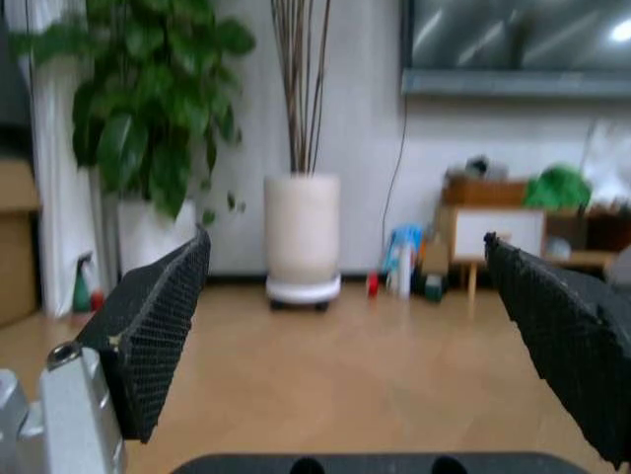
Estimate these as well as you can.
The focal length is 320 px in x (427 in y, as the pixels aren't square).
Could you tell me whether the wheeled white pot at (301,202) would fit into a gap 0.5 m wide? yes
From the camera, how far is the wheeled white pot at (301,202)? Use a full sentence. Measured from the camera, the wheeled white pot at (301,202) is 1.52 m away.
